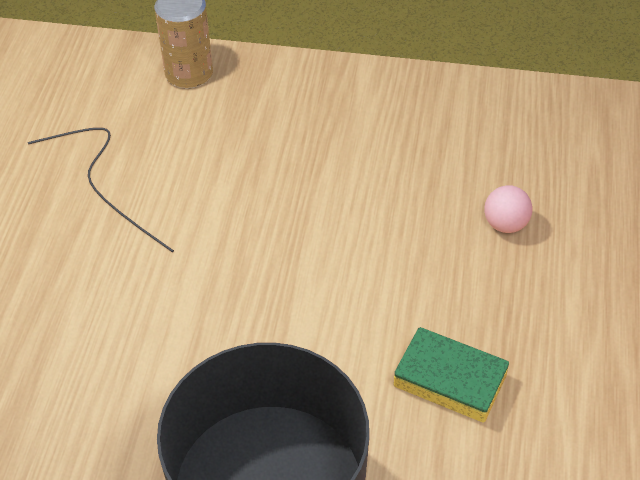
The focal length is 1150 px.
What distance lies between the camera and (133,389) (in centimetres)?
124.4

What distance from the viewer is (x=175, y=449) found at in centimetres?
114.8

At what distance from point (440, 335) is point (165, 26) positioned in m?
0.548

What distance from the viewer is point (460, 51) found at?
2551 mm

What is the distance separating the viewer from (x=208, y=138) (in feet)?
4.888

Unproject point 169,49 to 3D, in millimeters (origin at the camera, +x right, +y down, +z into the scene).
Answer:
(-197, -249, 1500)

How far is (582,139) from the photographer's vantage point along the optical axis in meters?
1.481

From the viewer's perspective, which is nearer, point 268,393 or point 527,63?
point 268,393

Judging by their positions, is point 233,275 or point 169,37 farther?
point 169,37

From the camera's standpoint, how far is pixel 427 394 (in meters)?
1.220

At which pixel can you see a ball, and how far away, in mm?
[508, 209], 1339 mm

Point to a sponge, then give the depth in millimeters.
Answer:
(451, 374), 1219 millimeters

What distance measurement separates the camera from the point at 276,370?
3.846 feet

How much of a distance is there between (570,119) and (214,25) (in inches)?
50.98

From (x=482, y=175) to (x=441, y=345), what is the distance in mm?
288

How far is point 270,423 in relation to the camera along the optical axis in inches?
47.63

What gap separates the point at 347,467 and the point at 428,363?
0.144 m

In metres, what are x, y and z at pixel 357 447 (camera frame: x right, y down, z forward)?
(0.038, 0.210, 1.159)

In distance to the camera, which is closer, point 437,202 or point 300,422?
point 300,422
